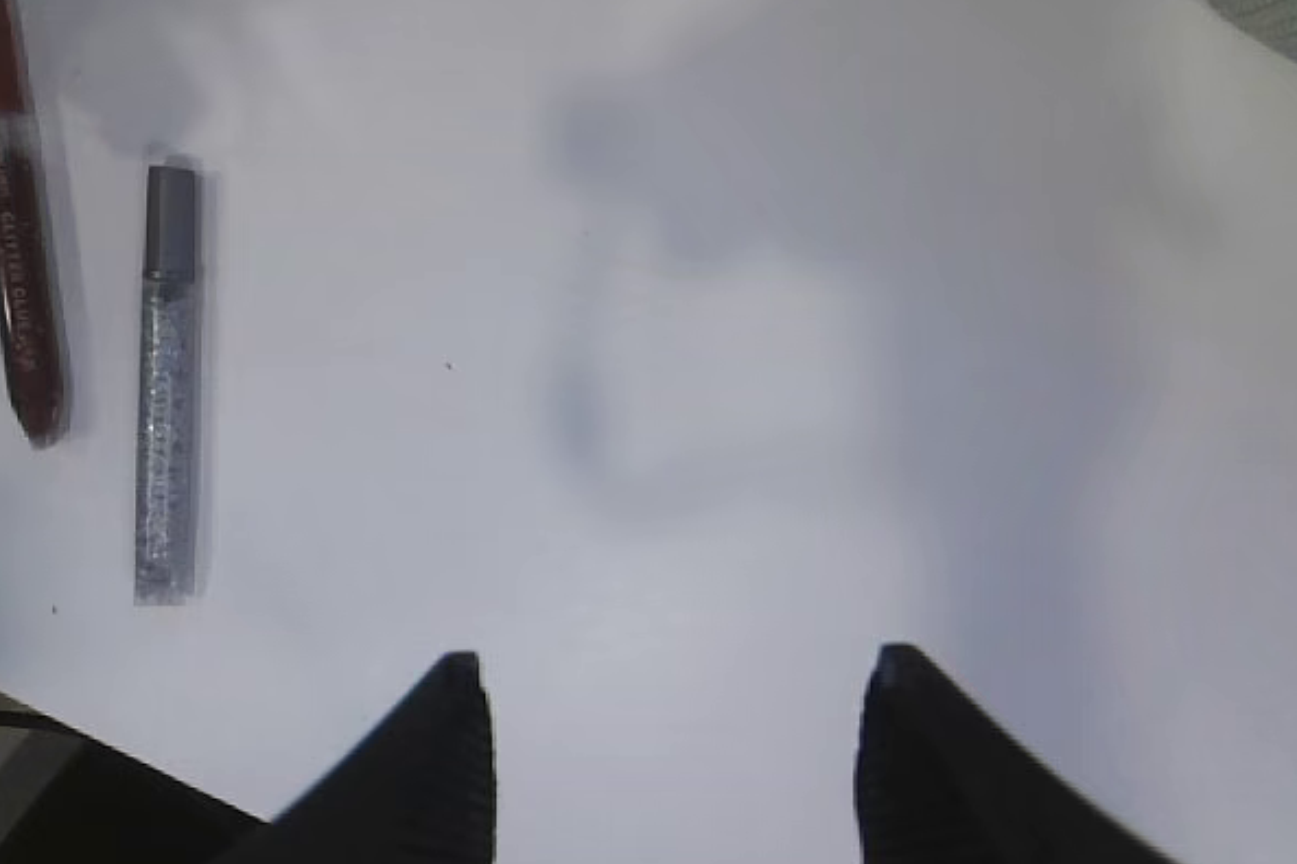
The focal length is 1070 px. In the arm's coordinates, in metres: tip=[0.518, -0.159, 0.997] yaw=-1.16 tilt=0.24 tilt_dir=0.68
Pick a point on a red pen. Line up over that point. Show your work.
Red pen: pixel (7, 143)
Where the gripper would land: (700, 403)
Offset right in the picture ≈ -0.199 m
Offset up in the picture ≈ 0.076 m
Picture right, in the arm's axes = (cos(yaw), sin(yaw)) = (cos(-1.16), sin(-1.16)) = (0.399, -0.917)
Picture up, in the arm's axes = (-sin(yaw), cos(yaw)) = (0.917, 0.399)
Move = offset right * picture right + offset up * picture up = -0.199 * (0.399, -0.917) + 0.076 * (0.917, 0.399) = (-0.010, 0.213) m
Goal = tip + move = (0.518, -0.159) + (-0.010, 0.213) = (0.508, 0.054) m
Length of the move = sqrt((-0.010)^2 + 0.213^2) = 0.213 m
Already lined up (within 0.02 m)? 0.213 >= 0.02, so no
